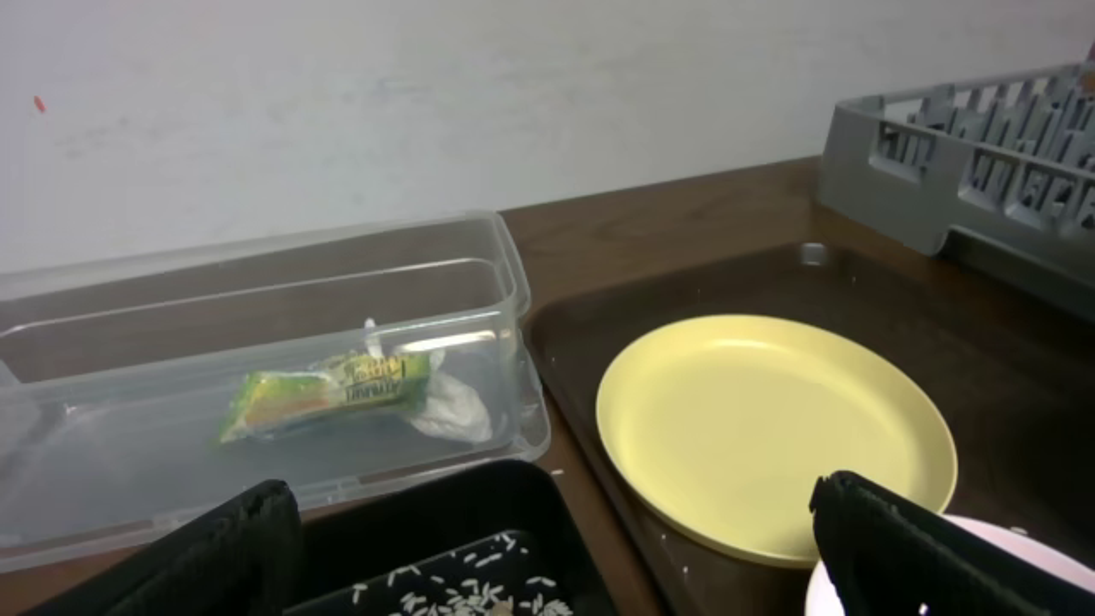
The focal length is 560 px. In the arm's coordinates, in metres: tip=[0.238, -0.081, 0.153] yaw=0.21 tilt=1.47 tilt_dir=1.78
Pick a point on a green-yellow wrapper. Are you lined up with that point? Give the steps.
Green-yellow wrapper: at (355, 382)
Where the gripper would land, going straight down: below the picture
Offset right in the picture ≈ -0.119 m
Offset up in the picture ≈ 0.191 m
Picture right, in the arm's axes = (cos(yaw), sin(yaw)) = (cos(0.21), sin(0.21)) = (0.978, 0.208)
Picture up, in the arm's axes = (-sin(yaw), cos(yaw)) = (-0.208, 0.978)
Move = offset right * picture right + offset up * picture up = -0.119 * (0.978, 0.208) + 0.191 * (-0.208, 0.978) = (-0.156, 0.162) m
Target = tip + move = (0.238, -0.081) + (-0.156, 0.162) = (0.082, 0.081) m
Distance to move = sqrt((-0.156)^2 + 0.162^2) = 0.225 m
Lined up (within 0.02 m)? 0.225 >= 0.02, so no
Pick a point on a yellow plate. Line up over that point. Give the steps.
Yellow plate: at (750, 404)
Where the gripper would land, going straight down: below the picture
Offset right in the picture ≈ 0.117 m
Offset up in the picture ≈ 0.193 m
Picture right, in the arm's axes = (cos(yaw), sin(yaw)) = (cos(0.21), sin(0.21)) = (0.978, 0.208)
Picture up, in the arm's axes = (-sin(yaw), cos(yaw)) = (-0.208, 0.978)
Move = offset right * picture right + offset up * picture up = 0.117 * (0.978, 0.208) + 0.193 * (-0.208, 0.978) = (0.074, 0.213) m
Target = tip + move = (0.238, -0.081) + (0.074, 0.213) = (0.312, 0.132) m
Distance to move = sqrt(0.074^2 + 0.213^2) = 0.225 m
Already lined up (within 0.02 m)? 0.225 >= 0.02, so no
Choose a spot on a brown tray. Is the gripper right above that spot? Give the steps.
Brown tray: at (1010, 385)
Where the gripper would land, going straight down: below the picture
Offset right in the picture ≈ 0.280 m
Offset up in the picture ≈ 0.202 m
Picture right, in the arm's axes = (cos(yaw), sin(yaw)) = (cos(0.21), sin(0.21)) = (0.978, 0.208)
Picture up, in the arm's axes = (-sin(yaw), cos(yaw)) = (-0.208, 0.978)
Move = offset right * picture right + offset up * picture up = 0.280 * (0.978, 0.208) + 0.202 * (-0.208, 0.978) = (0.232, 0.256) m
Target = tip + move = (0.238, -0.081) + (0.232, 0.256) = (0.470, 0.175) m
Distance to move = sqrt(0.232^2 + 0.256^2) = 0.345 m
Lined up (within 0.02 m)? 0.345 >= 0.02, so no
